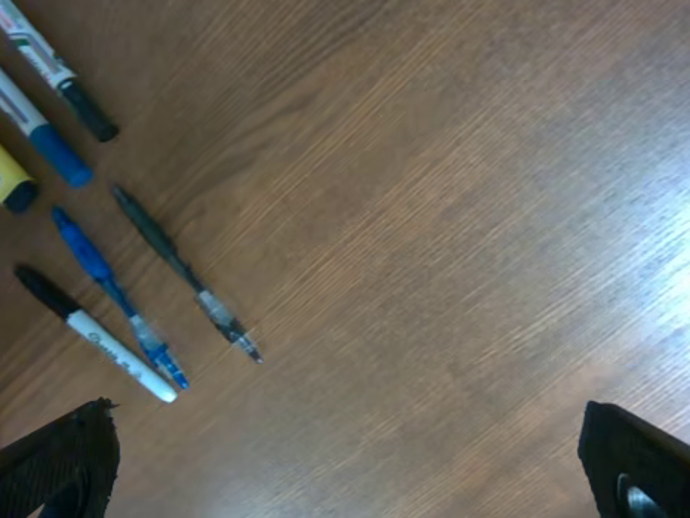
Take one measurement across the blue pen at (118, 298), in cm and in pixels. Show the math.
True size: about 14.5 cm
Opposite edges: (53, 208), (183, 388)
Apparent size = sqrt((183 - 53)^2 + (388 - 208)^2) = 222 px
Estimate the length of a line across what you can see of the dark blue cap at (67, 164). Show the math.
True size: about 4.2 cm
Opposite edges: (37, 129), (84, 184)
Apparent size = sqrt((84 - 37)^2 + (184 - 129)^2) = 72 px
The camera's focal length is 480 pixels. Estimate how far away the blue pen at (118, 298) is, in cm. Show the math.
Depth = focal length * true size / apparent size = 480 * 14.5 / 222 = 31.4 cm
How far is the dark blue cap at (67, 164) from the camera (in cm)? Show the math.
Depth = focal length * true size / apparent size = 480 * 4.2 / 72 = 28.0 cm
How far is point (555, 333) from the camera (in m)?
0.279
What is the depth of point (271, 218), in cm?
29.3
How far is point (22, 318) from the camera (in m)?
0.334
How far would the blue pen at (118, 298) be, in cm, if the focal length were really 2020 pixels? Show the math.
Depth = focal length * true size / apparent size = 2020 * 14.5 / 222 = 131.9 cm
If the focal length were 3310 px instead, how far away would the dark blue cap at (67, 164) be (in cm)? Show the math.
Depth = focal length * true size / apparent size = 3310 * 4.2 / 72 = 193.1 cm
